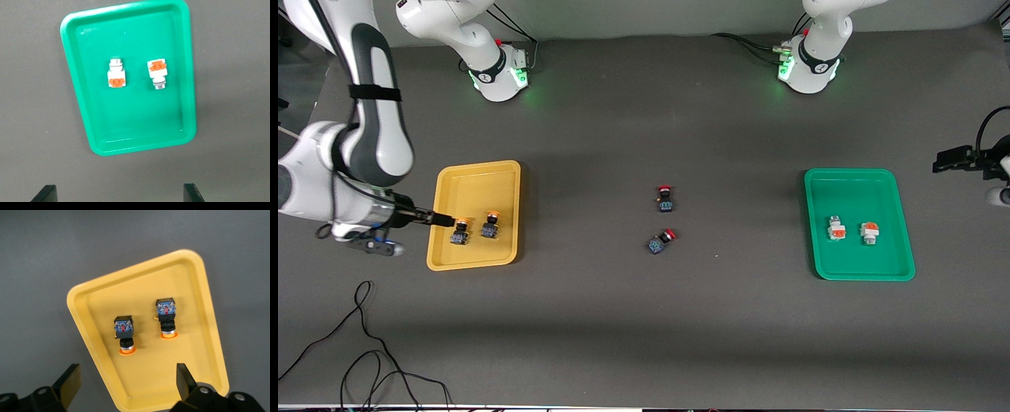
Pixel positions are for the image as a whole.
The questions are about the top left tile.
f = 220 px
Estimate, in the real 3D scene, the distance from the point at [194, 66] to the point at [5, 44]. [centimetres] Return JSON.
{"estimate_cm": 42.0}
How far does the tray at pixel [127, 145] lie from the point of view of this shot in centimetres? Return JSON.
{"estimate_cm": 53.8}
Please determine whether the point at [5, 44] is closer to the camera than the point at [176, 147]. Return JSON.
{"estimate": true}
what is distance of the point at [240, 14] to the camera
[centimetres] Return JSON.
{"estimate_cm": 47.3}
Could you check which is nearer to the camera, the point at [21, 54] or the point at [187, 174]? Return JSON.
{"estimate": "point at [21, 54]"}
